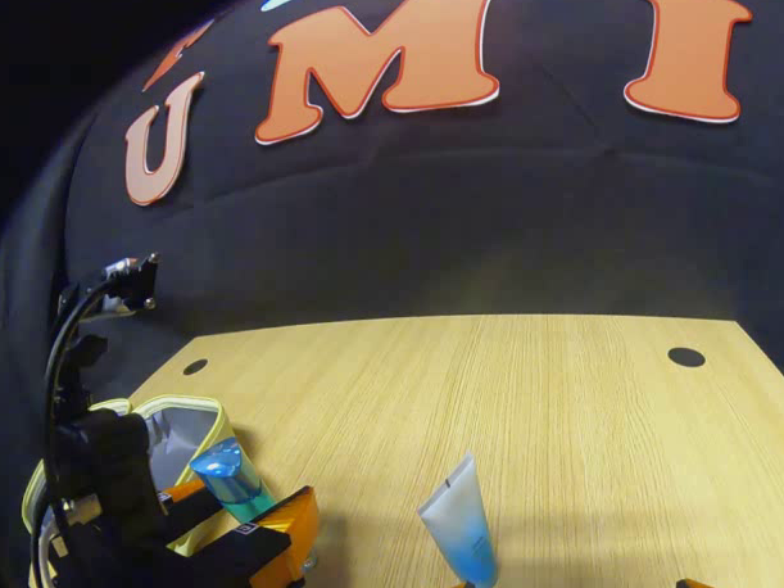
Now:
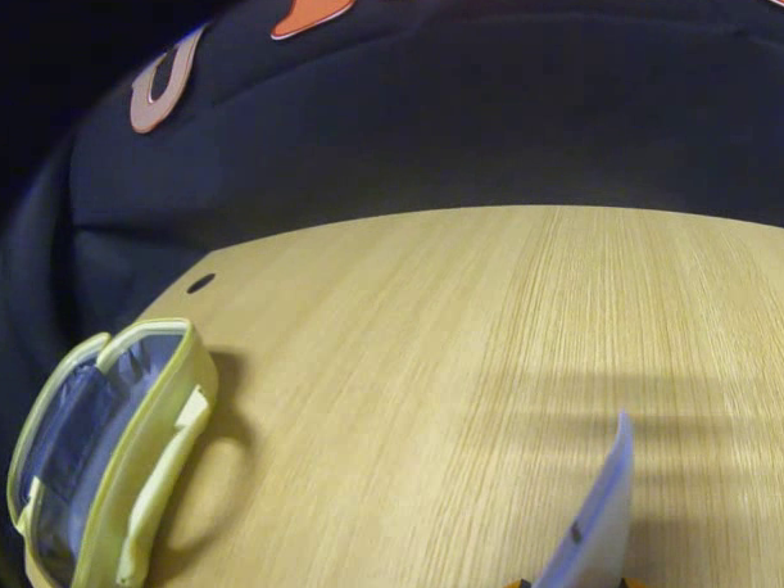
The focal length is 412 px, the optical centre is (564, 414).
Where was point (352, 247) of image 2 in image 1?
[325, 349]
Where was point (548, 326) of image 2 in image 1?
[468, 414]
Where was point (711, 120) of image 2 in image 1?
[593, 238]
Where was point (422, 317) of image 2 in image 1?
[384, 409]
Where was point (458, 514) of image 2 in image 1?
[412, 528]
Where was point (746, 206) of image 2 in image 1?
[627, 304]
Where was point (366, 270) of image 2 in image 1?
[339, 370]
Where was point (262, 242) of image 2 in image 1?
[246, 335]
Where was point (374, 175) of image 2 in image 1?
[339, 288]
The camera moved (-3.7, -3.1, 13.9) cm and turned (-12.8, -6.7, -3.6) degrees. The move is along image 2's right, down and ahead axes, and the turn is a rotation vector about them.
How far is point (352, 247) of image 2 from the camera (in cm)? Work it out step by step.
In image 1: (325, 349)
Lens distortion: too large to triangulate
Depth by eye ≈ 41.1 cm
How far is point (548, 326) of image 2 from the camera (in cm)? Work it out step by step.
In image 1: (468, 414)
Lens distortion: too large to triangulate
Depth by eye ≈ 29.1 cm
